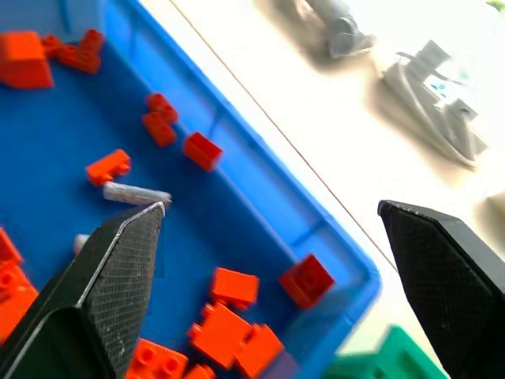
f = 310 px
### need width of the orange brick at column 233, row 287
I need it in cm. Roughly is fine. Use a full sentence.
The physical width of the orange brick at column 233, row 287 comes out to 2 cm.

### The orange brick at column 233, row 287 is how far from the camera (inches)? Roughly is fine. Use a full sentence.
From the viewpoint of this photo, the orange brick at column 233, row 287 is 8 in away.

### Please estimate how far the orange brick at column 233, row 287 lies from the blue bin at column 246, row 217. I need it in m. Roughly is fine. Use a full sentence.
The distance separating the orange brick at column 233, row 287 and the blue bin at column 246, row 217 is roughly 0.07 m.

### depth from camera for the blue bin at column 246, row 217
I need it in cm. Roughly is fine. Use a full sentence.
From the lens, the blue bin at column 246, row 217 is about 26 cm away.

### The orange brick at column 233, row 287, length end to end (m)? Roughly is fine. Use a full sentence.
The estimated length of the orange brick at column 233, row 287 is 0.03 m.

